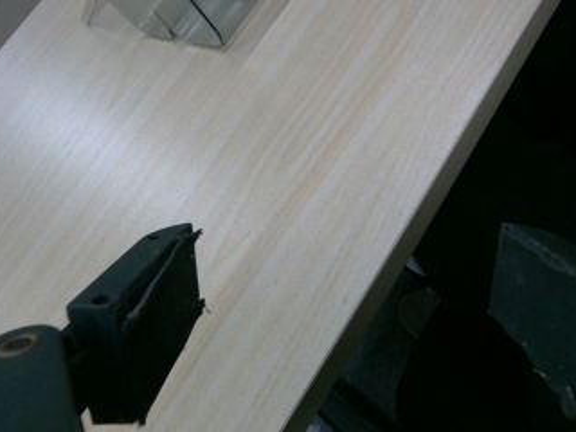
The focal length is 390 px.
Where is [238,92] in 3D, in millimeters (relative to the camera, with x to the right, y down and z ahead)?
(-27, -69, 220)

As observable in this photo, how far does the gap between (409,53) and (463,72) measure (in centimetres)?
2.9

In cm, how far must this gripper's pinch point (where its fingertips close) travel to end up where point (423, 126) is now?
6.7

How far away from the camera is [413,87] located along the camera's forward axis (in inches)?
6.31

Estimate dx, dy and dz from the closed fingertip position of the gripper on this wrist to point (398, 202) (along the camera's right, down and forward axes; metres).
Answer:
(0.024, -0.013, 0.029)

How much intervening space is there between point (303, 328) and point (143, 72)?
0.769 feet

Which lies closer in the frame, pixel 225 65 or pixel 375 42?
pixel 375 42

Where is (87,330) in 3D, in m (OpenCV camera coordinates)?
(-0.031, 0.018, 0.062)

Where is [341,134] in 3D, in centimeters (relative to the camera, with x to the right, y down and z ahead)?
(2.3, -3.6, 16.9)

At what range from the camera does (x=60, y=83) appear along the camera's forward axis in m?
0.358

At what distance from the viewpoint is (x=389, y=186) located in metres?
0.146

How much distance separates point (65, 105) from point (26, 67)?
0.470ft

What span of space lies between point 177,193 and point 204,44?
0.371 feet

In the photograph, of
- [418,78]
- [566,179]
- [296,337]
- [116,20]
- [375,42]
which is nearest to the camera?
[296,337]

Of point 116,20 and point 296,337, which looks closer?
point 296,337

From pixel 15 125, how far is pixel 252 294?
0.333m

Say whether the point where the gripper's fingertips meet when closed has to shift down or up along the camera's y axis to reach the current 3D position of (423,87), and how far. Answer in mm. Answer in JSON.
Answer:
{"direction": "up", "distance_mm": 61}

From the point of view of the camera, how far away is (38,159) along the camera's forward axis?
0.313 m

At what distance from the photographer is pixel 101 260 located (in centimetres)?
21.6

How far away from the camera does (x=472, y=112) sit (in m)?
0.142

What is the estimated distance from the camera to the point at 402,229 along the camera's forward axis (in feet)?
0.448

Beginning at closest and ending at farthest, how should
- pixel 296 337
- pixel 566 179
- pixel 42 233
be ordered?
pixel 296 337, pixel 566 179, pixel 42 233

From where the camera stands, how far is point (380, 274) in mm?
135

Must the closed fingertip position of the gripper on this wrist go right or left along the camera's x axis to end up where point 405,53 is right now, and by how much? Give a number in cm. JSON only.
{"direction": "right", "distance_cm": 3.5}

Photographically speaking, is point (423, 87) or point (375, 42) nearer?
point (423, 87)

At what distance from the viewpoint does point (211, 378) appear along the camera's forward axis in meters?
0.150

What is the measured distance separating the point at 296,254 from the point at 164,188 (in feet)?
0.319
